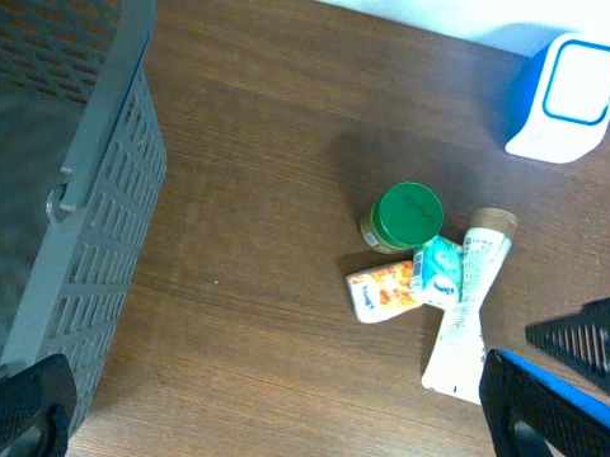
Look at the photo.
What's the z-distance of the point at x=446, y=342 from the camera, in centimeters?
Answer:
47 centimeters
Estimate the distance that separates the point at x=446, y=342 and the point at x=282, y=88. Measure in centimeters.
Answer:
36 centimeters
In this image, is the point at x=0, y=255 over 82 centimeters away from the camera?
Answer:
No
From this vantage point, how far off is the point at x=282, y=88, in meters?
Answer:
0.53 meters
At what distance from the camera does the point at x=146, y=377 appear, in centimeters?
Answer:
45 centimeters
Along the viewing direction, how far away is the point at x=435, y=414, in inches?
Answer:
19 inches
